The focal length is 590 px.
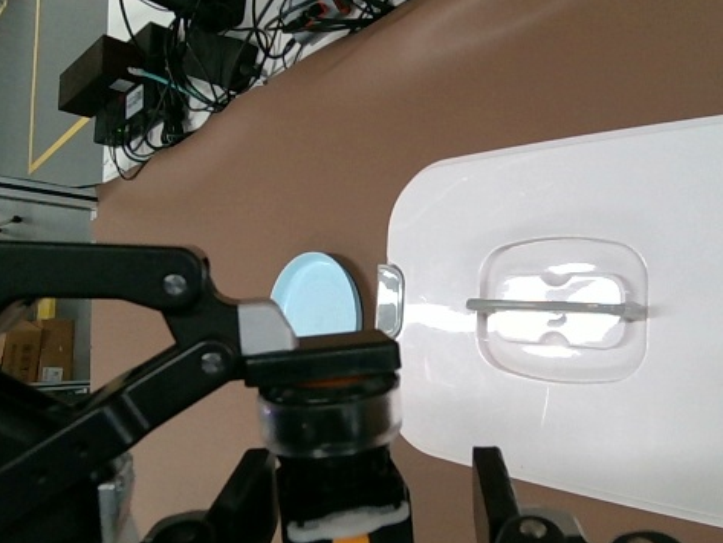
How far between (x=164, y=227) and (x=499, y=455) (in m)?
1.06

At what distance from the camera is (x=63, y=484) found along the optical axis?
0.14 metres

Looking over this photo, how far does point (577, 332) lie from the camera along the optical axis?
1.248 ft

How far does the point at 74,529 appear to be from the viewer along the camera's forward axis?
0.14 m

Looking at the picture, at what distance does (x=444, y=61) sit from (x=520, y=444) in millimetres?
454

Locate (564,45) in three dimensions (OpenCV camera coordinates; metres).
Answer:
(0.202, -0.225, 0.568)

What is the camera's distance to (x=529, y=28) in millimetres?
599

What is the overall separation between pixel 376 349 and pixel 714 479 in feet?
0.89

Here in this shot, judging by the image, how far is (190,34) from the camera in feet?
3.45

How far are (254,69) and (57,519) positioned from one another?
90.7 centimetres

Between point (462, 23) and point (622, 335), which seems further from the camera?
point (462, 23)

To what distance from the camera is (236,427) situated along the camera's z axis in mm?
904

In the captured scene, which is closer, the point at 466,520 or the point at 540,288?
the point at 540,288

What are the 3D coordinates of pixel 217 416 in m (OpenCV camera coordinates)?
(-0.221, 0.225, 0.940)

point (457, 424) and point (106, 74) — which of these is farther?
point (106, 74)

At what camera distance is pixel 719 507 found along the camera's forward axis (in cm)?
31.4

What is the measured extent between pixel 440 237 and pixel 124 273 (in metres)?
0.34

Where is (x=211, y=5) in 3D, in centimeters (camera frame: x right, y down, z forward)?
(-25.7, -45.8, 102.7)

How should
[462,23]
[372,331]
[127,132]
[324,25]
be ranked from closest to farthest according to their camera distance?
[372,331] < [462,23] < [324,25] < [127,132]

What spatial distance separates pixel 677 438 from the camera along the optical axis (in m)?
0.33

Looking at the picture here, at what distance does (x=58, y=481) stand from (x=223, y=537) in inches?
1.76

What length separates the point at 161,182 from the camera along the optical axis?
114.6 centimetres

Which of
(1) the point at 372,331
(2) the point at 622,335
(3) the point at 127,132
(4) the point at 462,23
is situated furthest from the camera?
(3) the point at 127,132
